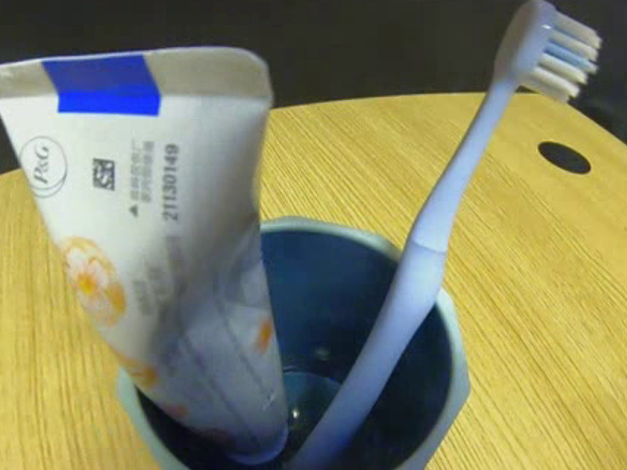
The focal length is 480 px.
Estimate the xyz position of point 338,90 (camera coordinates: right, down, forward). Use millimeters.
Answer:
(25, -161, 438)

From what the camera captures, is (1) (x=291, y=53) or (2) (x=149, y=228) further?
(1) (x=291, y=53)

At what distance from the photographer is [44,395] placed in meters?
0.219

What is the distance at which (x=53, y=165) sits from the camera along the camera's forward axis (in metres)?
0.071

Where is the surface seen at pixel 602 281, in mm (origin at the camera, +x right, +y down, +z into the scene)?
(222, 29, 311)

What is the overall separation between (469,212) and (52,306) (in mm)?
314

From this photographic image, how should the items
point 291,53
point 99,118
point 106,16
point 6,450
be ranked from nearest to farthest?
1. point 99,118
2. point 6,450
3. point 106,16
4. point 291,53

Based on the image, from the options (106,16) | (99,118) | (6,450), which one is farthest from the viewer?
(106,16)

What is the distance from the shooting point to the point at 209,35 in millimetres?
331

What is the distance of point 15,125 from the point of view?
0.068m

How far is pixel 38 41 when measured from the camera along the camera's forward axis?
0.877 ft

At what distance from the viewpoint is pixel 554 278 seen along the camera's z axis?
0.309 m

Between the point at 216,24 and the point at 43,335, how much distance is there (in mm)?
282

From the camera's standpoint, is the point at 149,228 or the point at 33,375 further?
the point at 33,375

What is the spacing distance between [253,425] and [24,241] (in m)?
0.287

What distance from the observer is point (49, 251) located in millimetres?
308

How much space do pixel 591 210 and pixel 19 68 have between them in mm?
439

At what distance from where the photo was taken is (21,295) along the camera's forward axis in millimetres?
275

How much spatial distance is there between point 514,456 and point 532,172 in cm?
31.1

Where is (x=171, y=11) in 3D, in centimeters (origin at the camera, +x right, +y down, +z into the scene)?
(-9.8, -19.3, 29.9)

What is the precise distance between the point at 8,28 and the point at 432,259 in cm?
32.0

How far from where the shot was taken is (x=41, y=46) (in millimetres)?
271

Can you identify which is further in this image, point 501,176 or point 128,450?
point 501,176
